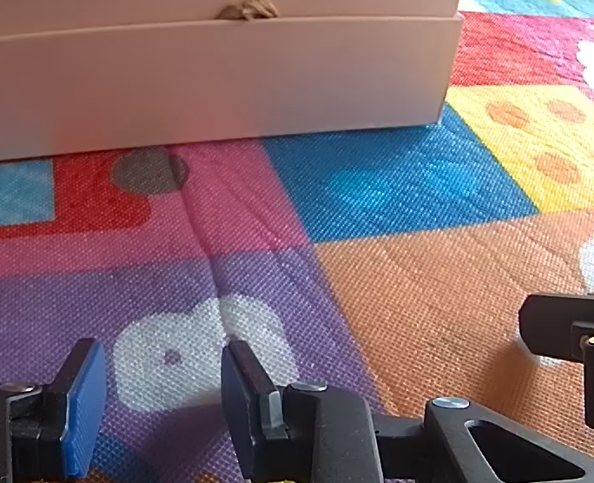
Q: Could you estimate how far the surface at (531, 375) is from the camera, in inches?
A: 7.4 inches or so.
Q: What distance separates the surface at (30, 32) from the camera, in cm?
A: 19.7 centimeters or so.
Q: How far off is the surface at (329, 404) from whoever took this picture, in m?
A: It's about 0.099 meters away.
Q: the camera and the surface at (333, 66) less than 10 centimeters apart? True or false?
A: false
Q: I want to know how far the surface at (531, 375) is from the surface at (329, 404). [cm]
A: The distance is about 11.2 centimeters.
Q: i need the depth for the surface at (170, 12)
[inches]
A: Estimated at 8.3 inches.
